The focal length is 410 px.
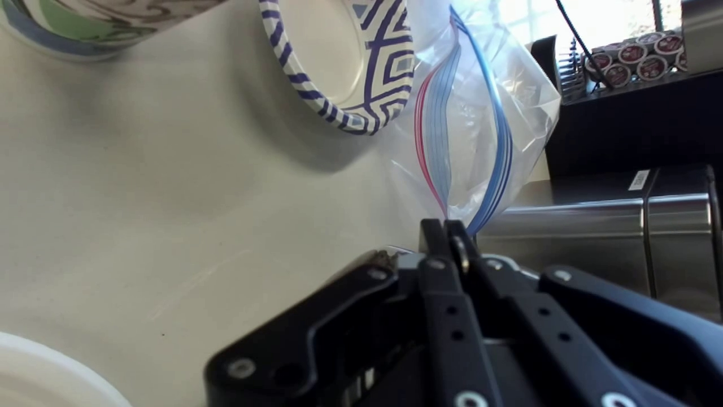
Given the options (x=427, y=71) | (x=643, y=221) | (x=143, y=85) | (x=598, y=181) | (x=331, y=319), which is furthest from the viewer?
(x=598, y=181)

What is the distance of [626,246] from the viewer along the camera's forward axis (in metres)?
0.395

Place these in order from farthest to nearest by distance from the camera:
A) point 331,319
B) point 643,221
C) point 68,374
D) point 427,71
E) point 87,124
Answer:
point 643,221, point 427,71, point 87,124, point 68,374, point 331,319

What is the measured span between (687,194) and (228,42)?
41.4 centimetres

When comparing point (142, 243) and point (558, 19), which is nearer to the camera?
point (142, 243)

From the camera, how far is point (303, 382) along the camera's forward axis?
0.282ft

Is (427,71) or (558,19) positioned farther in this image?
(558,19)

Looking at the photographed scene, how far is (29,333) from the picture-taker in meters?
0.168

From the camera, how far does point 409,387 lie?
82 millimetres

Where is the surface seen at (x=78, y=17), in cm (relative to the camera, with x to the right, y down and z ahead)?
(-10.0, -6.5, 14.4)

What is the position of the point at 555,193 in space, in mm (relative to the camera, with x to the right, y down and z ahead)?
(243, -15, 529)

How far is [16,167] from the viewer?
0.169 metres

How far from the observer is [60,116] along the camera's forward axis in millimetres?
182

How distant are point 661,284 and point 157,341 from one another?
1.363 feet

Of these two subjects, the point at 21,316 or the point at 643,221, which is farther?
the point at 643,221

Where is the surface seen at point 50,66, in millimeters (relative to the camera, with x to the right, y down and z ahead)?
(-136, -60, 180)

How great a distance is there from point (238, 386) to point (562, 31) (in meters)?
0.852

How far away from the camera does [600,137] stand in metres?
0.673

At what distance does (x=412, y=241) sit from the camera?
38.3 cm

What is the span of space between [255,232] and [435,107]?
168mm

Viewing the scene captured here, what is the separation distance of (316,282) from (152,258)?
113 mm

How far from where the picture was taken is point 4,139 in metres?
0.167

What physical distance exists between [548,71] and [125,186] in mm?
697
